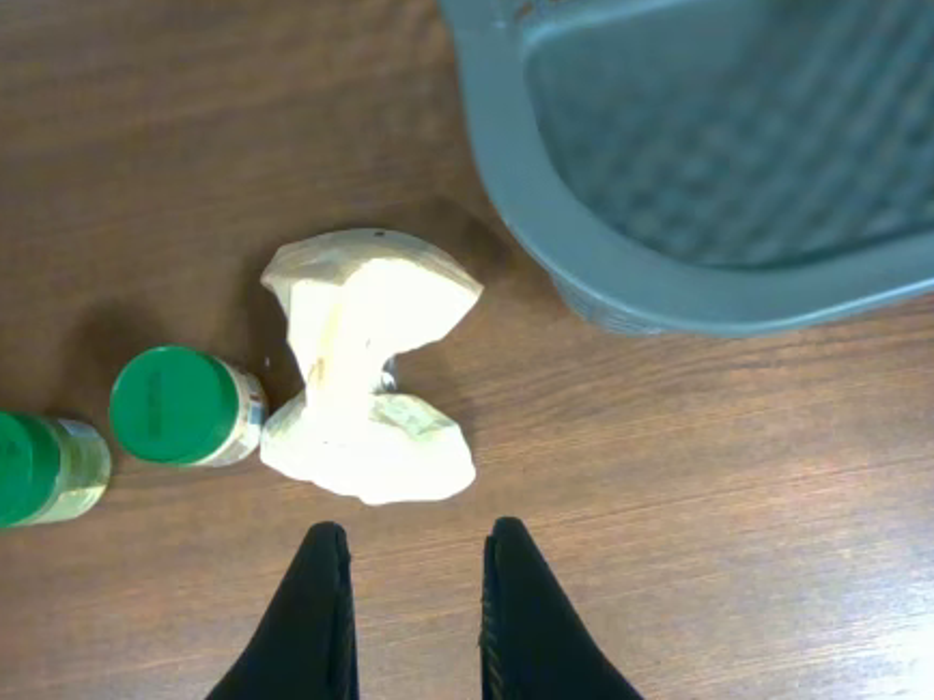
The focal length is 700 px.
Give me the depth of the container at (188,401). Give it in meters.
0.386 m
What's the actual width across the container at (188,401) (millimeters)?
86 mm
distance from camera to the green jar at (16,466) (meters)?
0.385 m
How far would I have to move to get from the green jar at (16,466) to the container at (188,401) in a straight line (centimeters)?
10.2 cm
